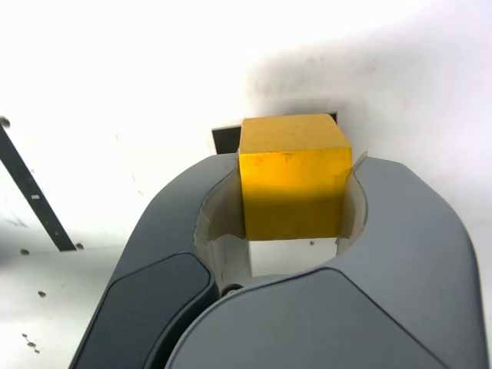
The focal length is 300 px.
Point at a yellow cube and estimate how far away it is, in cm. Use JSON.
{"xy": [294, 157], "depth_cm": 10.2}
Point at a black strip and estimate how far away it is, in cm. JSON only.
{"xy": [11, 157], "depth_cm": 25.9}
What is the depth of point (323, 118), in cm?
12.9
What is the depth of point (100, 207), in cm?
28.2
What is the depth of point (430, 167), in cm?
24.5
